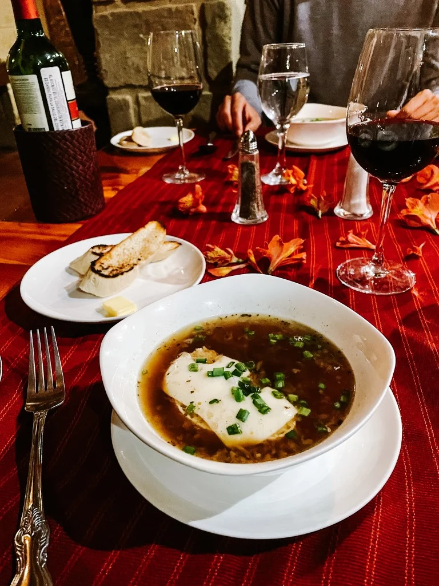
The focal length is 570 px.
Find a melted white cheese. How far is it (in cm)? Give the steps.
Pixel: (227, 404)
Endpoints: (167, 371), (278, 430)
Size in pixels = sqrt((278 - 167)**2 + (430 - 371)**2) = 126 px
Actual size ~ 8.6 cm
Distance from the camera = focal length * actual size / size in pixels = 570 * 8.6 / 126 = 38.9 cm
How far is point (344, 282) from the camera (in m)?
0.546
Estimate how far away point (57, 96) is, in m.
0.622
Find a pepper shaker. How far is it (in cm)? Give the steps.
Pixel: (249, 184)
Endpoints: (248, 130), (249, 224)
Size in pixels = sqrt((249 - 248)**2 + (224 - 130)**2) = 94 px
Actual size ~ 10.9 cm
Distance from the camera = focal length * actual size / size in pixels = 570 * 10.9 / 94 = 66.1 cm
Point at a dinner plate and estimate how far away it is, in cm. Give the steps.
Pixel: (268, 494)
Endpoints: (139, 492), (390, 473)
Size in pixels = sqrt((390 - 139)**2 + (492 - 473)**2) = 252 px
Actual size ~ 15.4 cm
Distance from the camera = focal length * actual size / size in pixels = 570 * 15.4 / 252 = 34.8 cm
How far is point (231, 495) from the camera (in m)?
0.348
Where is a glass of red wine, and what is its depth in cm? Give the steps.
Pixel: (176, 84)
Endpoints: (171, 30), (184, 183)
Size in pixels = sqrt((184 - 171)**2 + (183 - 30)**2) = 154 px
Actual size ~ 21.1 cm
Distance from the camera = focal length * actual size / size in pixels = 570 * 21.1 / 154 = 78.1 cm
